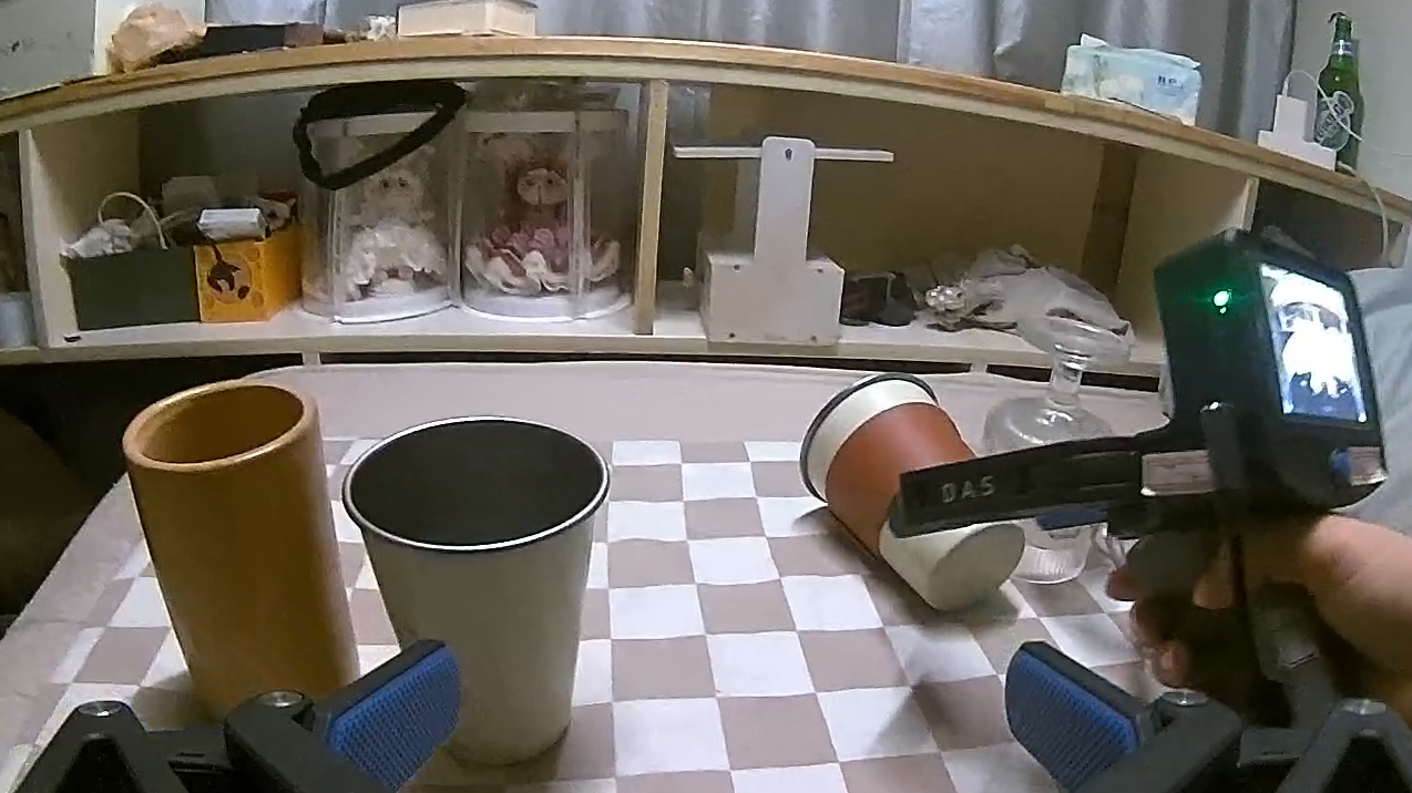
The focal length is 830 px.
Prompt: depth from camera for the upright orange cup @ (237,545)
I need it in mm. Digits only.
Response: 220

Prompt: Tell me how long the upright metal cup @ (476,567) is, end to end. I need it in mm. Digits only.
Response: 116

